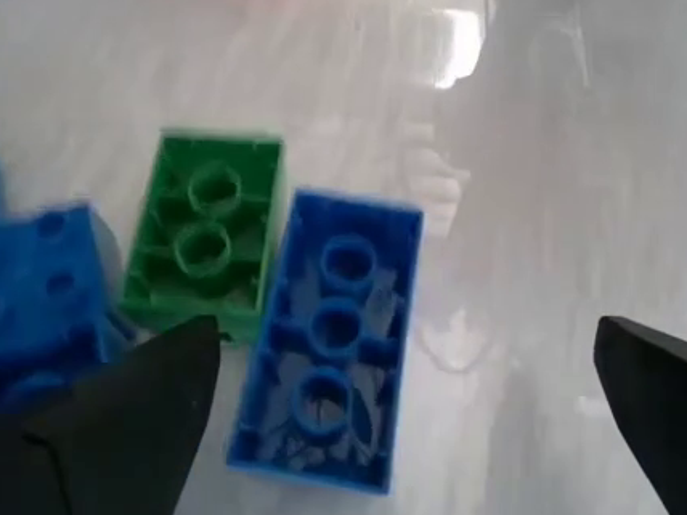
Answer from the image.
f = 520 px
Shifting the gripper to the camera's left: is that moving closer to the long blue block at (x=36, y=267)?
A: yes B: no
A
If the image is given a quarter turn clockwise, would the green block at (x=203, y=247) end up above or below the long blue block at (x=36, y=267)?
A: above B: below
B
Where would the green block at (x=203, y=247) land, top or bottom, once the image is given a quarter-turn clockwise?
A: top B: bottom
A
